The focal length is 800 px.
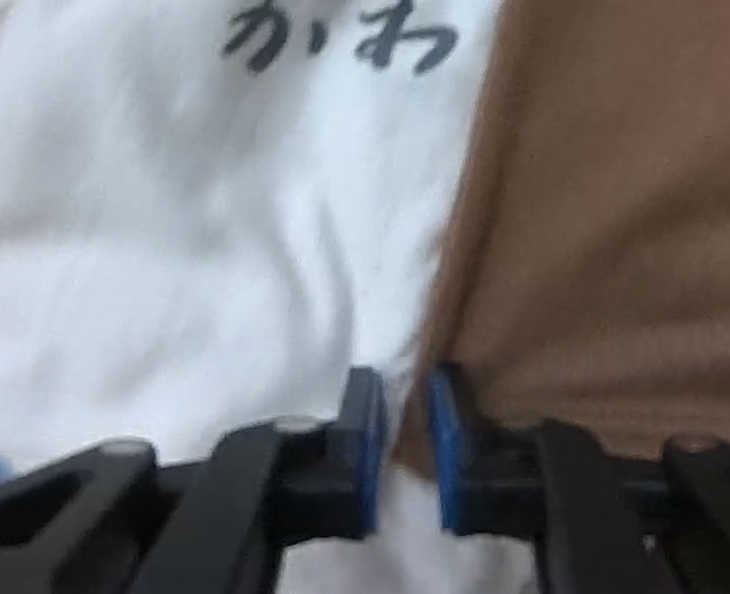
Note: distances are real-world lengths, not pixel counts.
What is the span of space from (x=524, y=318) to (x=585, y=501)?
0.071m

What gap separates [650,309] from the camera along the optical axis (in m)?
0.151

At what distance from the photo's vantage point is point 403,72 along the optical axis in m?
0.160

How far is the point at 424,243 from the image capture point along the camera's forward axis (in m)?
0.166

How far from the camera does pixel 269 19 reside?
0.153 m

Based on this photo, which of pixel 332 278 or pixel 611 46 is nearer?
pixel 611 46

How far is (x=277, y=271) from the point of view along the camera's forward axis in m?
0.169

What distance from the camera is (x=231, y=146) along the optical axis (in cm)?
16.5

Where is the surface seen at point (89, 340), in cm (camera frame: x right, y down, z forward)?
(-6.1, 1.1, 16.9)

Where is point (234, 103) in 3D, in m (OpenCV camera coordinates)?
(-0.028, -0.040, 0.161)

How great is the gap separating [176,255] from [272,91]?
4.1cm

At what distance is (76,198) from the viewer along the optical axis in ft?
0.537

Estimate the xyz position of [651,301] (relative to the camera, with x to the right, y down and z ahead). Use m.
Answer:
(0.057, 0.002, 0.151)

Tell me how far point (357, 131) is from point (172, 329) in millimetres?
59

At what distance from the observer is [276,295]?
0.555 feet

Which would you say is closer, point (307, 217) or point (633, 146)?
point (633, 146)

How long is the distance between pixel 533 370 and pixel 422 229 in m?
0.038

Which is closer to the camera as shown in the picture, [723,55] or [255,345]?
[723,55]

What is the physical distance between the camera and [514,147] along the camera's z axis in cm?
15.0

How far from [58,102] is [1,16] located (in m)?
0.028
